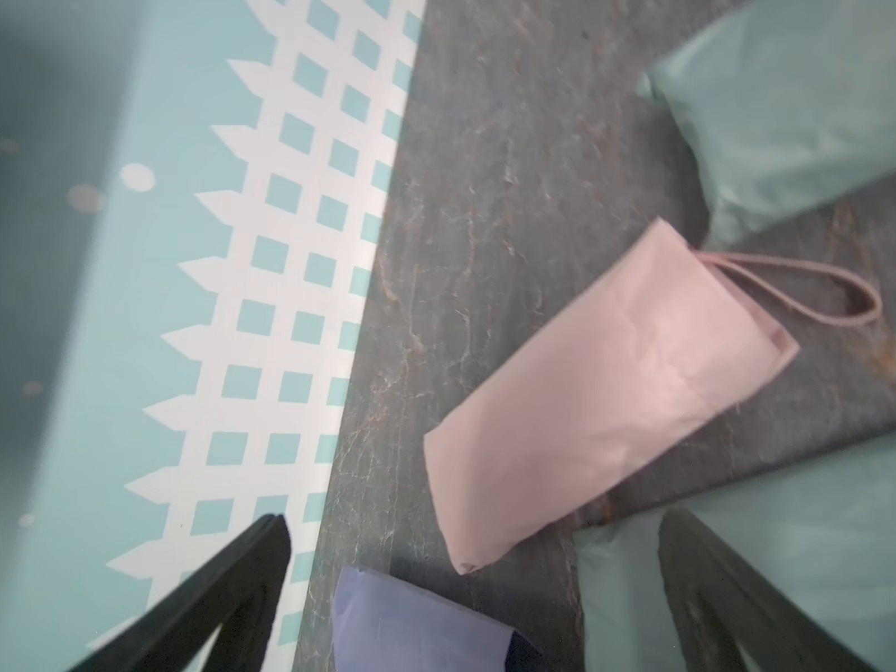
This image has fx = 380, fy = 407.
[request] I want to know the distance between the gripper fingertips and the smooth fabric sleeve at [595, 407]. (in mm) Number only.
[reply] 70
